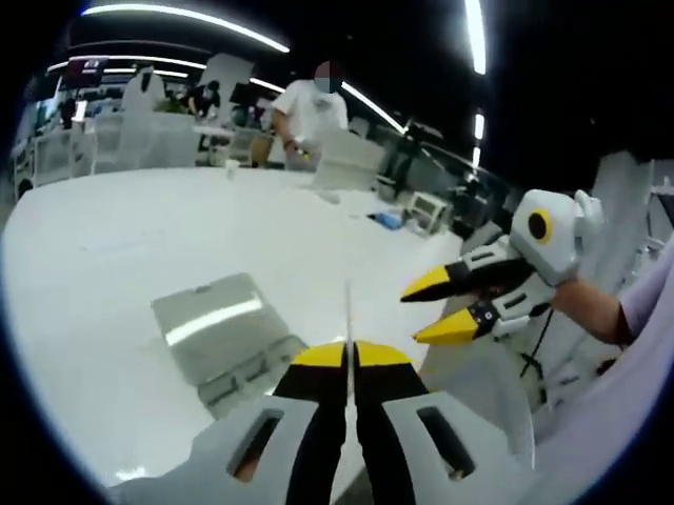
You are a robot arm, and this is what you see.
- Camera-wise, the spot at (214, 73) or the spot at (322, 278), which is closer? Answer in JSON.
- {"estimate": "spot at (322, 278)"}
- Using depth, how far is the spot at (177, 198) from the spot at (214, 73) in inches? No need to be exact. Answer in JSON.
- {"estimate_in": 204}
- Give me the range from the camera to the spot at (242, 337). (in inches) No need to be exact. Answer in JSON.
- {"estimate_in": 10}
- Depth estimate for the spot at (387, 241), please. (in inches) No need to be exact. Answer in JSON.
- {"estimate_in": 36}
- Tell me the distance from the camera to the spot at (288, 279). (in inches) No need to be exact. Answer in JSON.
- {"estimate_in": 18}
